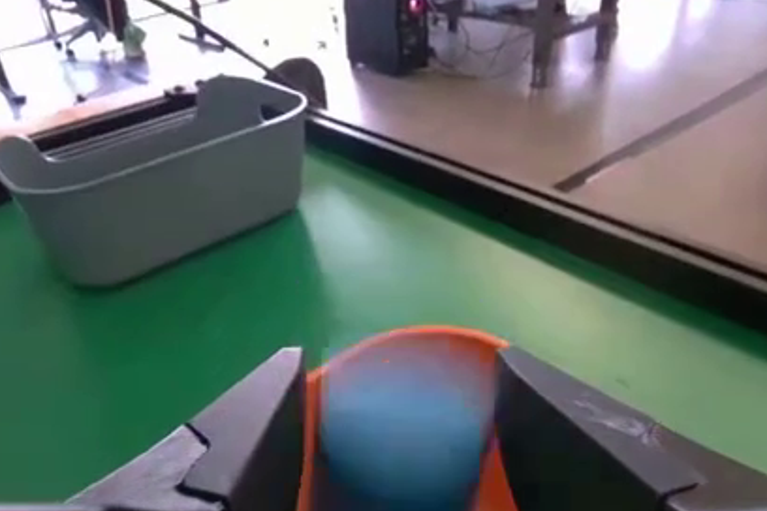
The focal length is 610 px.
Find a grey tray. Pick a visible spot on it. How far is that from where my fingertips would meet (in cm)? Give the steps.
Where the fingertips would meet: pixel (414, 380), depth ~ 10.9 cm
Grey tray: pixel (130, 198), depth ~ 27.6 cm
Forward = object depth - fingertip depth = 27.6 - 10.9 = 16.7 cm
Right of the fingertips ~ -11.2 cm
Down from the fingertips ~ -5.4 cm
Distance = sqrt(forward**2 + right**2 + down**2) = sqrt(16.7**2 + (-11.2)**2 + (-5.4)**2) = 20.8 cm
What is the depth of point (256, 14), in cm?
403.0
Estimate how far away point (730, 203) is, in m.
1.948
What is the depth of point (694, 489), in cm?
6.1
